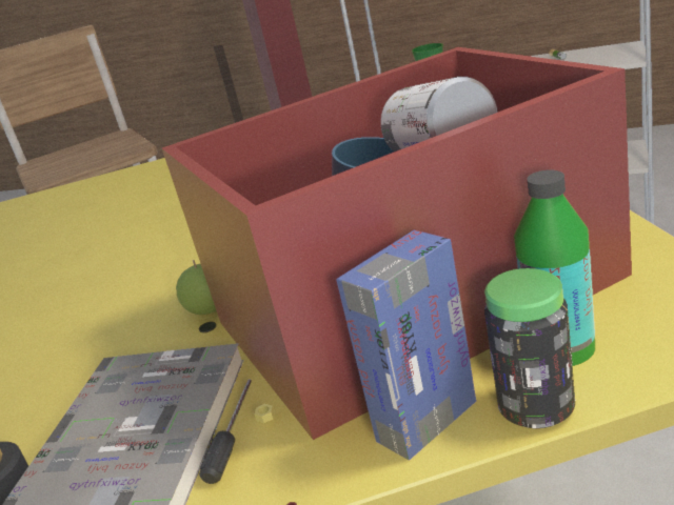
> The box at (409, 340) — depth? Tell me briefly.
I'd say 21.9 inches.
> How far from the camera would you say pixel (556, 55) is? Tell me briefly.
About 76.2 inches.
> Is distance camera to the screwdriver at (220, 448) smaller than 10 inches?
no
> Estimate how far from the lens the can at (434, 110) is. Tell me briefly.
Roughly 25.4 inches.
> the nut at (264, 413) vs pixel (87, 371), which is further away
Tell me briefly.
Pixel (87, 371) is the more distant one.
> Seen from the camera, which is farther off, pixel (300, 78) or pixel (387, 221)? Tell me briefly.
Pixel (300, 78).
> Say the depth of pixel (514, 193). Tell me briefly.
It's 25.6 inches away.
